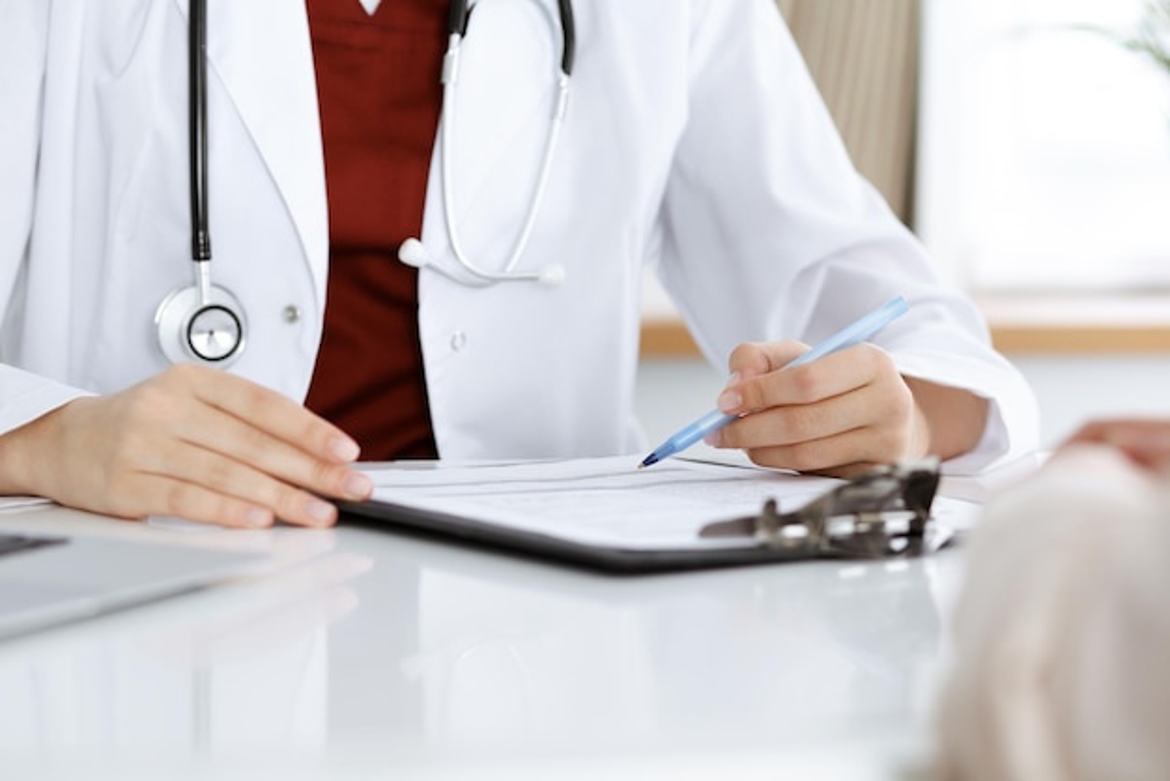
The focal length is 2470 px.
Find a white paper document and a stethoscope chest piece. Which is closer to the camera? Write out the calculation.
White paper document: at (608, 496), depth ≈ 101.7 cm
Stethoscope chest piece: at (200, 326), depth ≈ 130.4 cm
Depths: 101.7 < 130.4
Closer: white paper document
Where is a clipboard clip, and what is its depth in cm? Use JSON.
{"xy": [851, 516], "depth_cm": 91.4}
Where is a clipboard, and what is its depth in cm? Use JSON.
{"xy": [664, 514], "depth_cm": 96.2}
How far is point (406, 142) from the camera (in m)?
1.372
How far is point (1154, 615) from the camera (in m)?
0.608
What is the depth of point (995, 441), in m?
1.224
